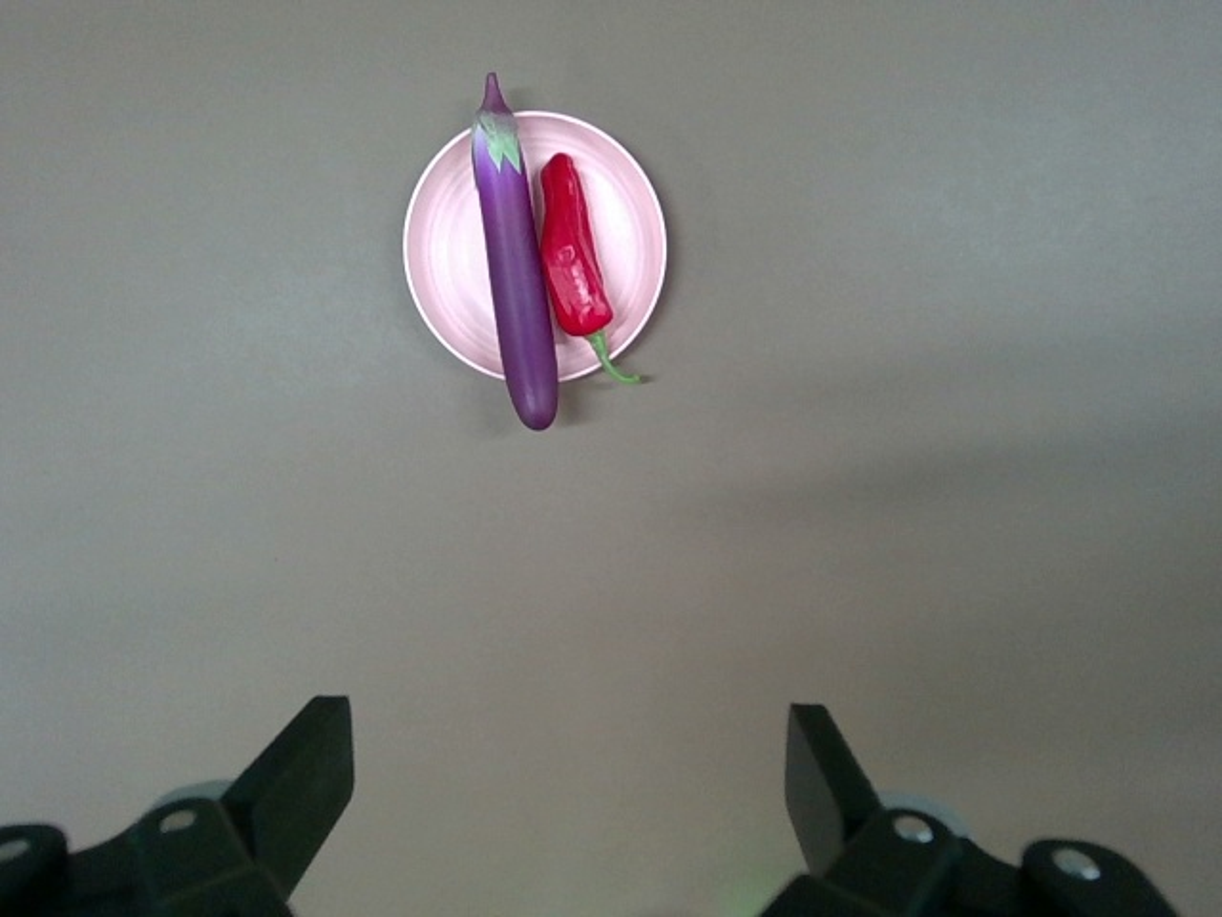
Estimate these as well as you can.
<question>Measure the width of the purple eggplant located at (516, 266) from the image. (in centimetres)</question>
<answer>Probably around 3.7cm.</answer>
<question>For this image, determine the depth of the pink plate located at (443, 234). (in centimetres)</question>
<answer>Maybe 56.8cm.</answer>
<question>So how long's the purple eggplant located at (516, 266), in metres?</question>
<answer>Probably 0.246m.</answer>
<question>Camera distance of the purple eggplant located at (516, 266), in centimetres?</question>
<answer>About 52.0cm.</answer>
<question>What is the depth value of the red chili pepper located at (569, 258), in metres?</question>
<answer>That's 0.532m.</answer>
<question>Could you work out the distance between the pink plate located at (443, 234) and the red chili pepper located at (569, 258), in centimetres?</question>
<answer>I'd say 11.0cm.</answer>
